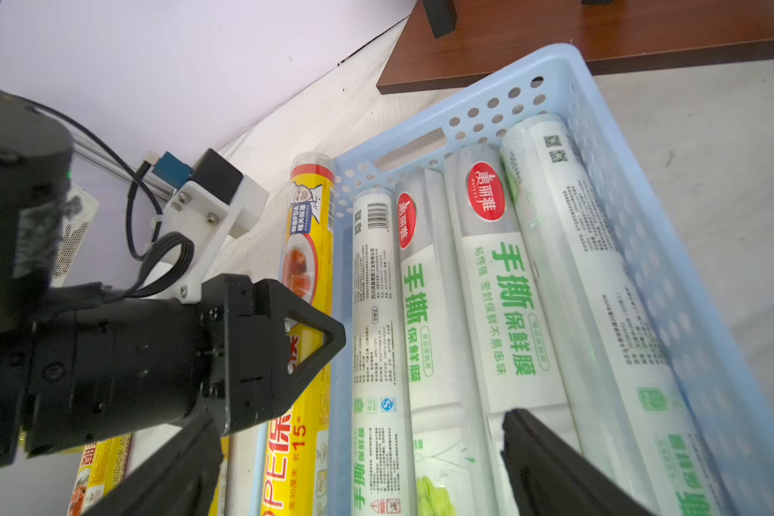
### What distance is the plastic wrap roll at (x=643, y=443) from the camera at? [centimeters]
13.7

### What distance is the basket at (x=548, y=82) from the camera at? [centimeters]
21.5

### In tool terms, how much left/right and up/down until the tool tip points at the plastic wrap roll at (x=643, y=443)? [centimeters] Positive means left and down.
(-13.1, 4.5)

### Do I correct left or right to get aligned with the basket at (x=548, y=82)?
right

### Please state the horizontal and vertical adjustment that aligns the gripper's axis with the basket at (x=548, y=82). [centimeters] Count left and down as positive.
(-13.5, -9.7)

